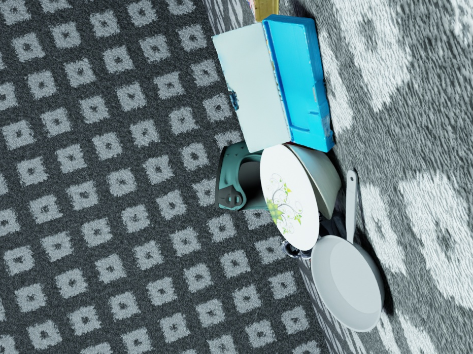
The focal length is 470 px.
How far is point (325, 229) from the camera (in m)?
1.036
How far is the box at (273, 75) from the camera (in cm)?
81.1
